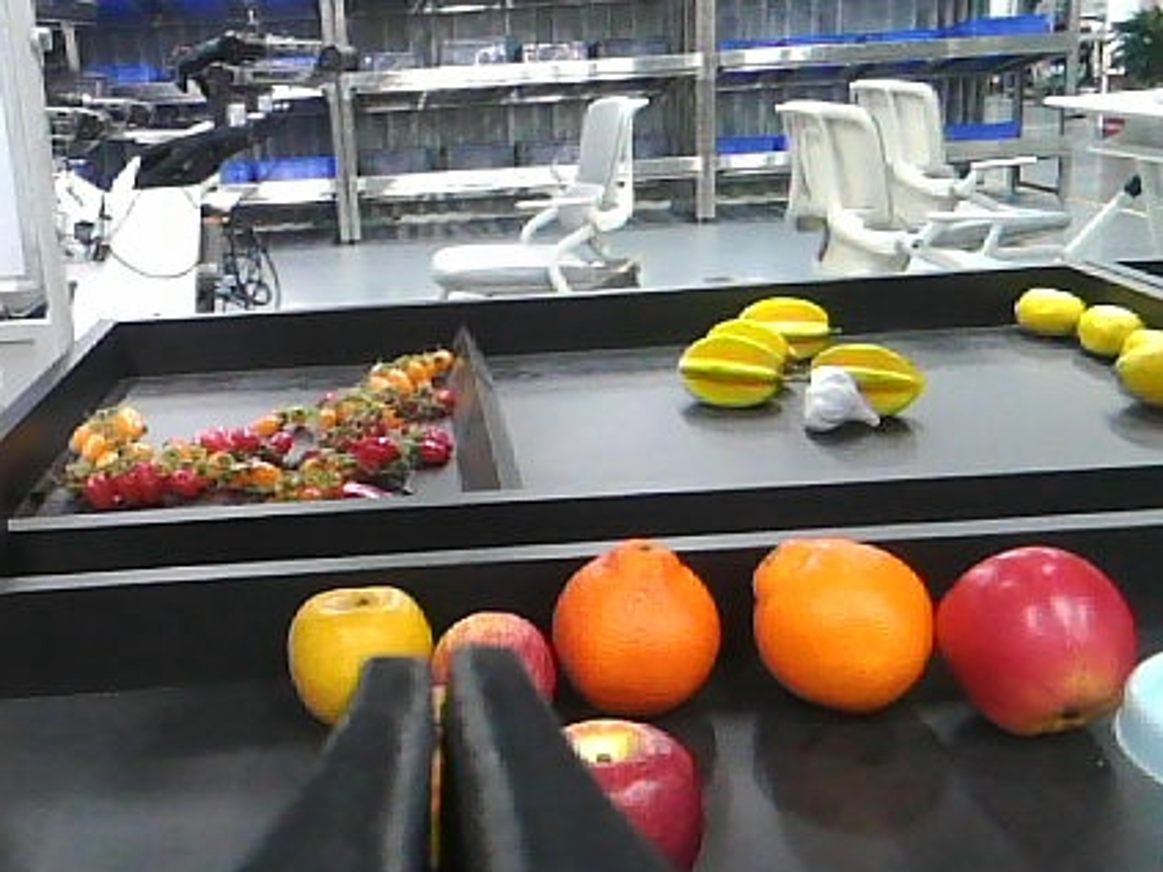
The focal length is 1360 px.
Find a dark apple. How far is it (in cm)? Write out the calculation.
Pixel: (639, 763)
Edge pixels: (598, 718), (700, 834)
Size in the image = sqrt((700 - 598)**2 + (834 - 718)**2) = 154 px
Real size ~ 6.5 cm
Distance from the camera = focal length * real size / size in the image = 1360 * 6.5 / 154 = 57.4 cm
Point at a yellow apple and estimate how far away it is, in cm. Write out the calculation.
Pixel: (345, 625)
Edge pixels: (293, 679), (412, 599)
Size in the image = sqrt((412 - 293)**2 + (679 - 599)**2) = 143 px
Real size ~ 7.7 cm
Distance from the camera = focal length * real size / size in the image = 1360 * 7.7 / 143 = 73.2 cm
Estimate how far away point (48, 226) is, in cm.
141.8
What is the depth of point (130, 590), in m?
0.797
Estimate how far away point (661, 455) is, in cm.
119.1
